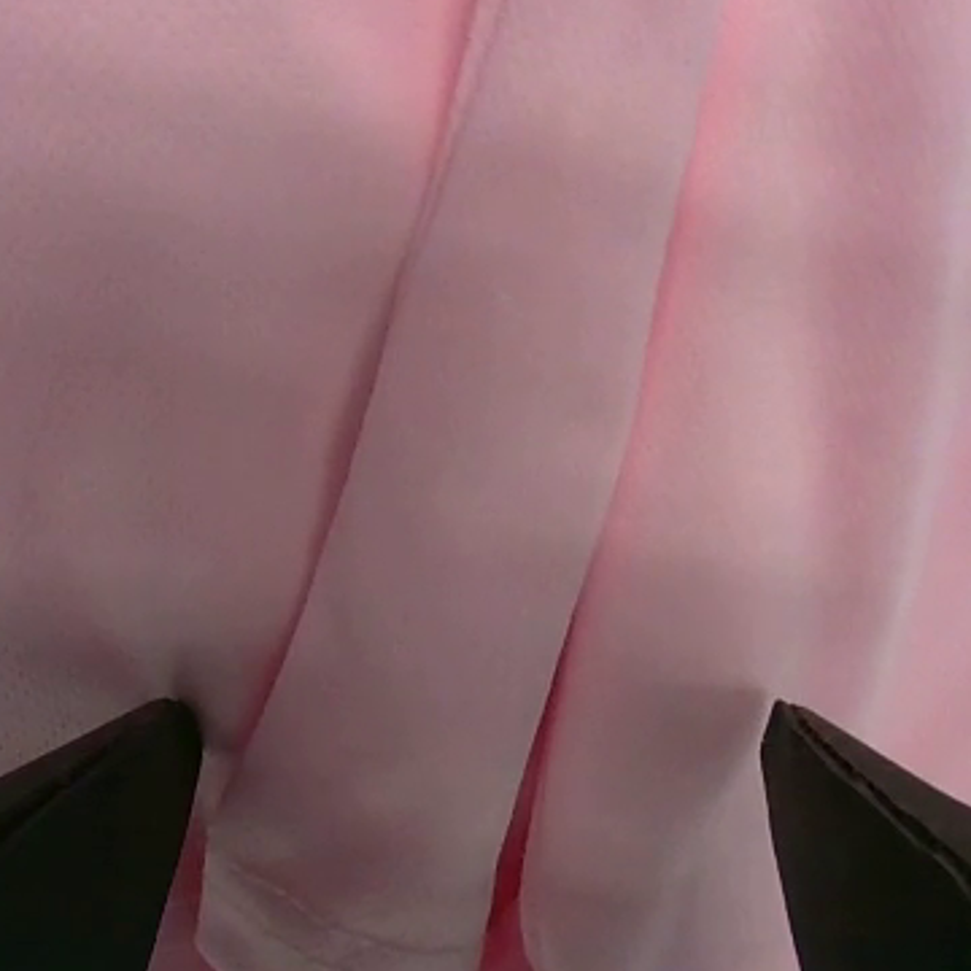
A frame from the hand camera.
The distance from the fingertips to the pink cloth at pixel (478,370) is 0.05 m.
